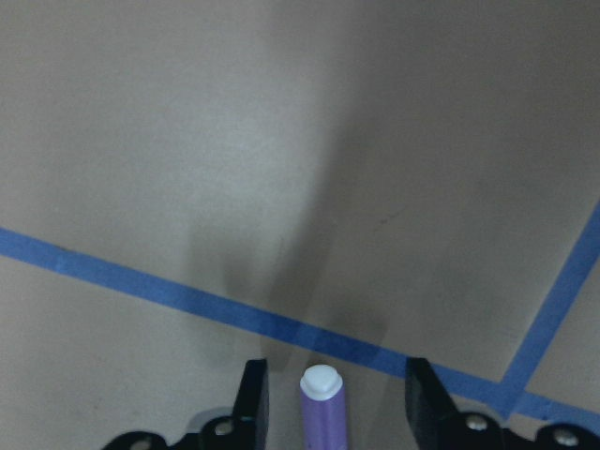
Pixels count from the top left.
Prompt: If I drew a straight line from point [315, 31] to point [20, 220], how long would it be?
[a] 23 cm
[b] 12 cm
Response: [b] 12 cm

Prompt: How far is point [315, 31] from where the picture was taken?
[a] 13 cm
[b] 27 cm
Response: [a] 13 cm

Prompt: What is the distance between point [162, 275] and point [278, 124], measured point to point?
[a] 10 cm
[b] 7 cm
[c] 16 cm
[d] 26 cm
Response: [b] 7 cm

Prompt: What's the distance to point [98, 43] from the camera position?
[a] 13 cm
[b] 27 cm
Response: [a] 13 cm

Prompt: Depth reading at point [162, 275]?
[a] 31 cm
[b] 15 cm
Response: [b] 15 cm

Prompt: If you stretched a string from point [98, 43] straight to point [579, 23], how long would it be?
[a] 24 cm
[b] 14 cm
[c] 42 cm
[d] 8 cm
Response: [b] 14 cm

